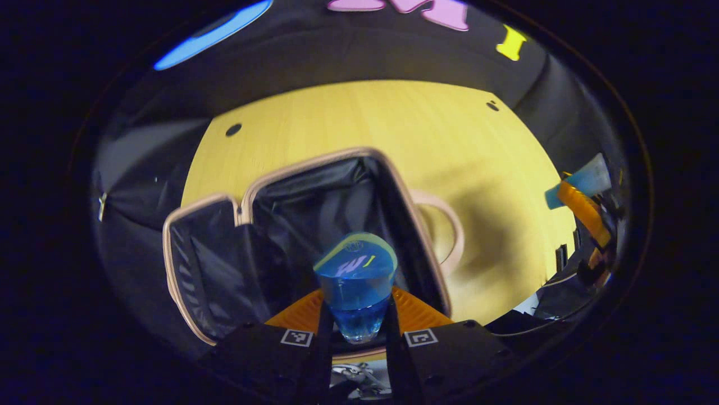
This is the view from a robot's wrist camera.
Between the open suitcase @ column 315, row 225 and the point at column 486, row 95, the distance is 30.0 inches.
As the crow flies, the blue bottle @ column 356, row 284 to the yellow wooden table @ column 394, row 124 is 14.7 inches.
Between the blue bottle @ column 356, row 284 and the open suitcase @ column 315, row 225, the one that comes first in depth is the blue bottle.
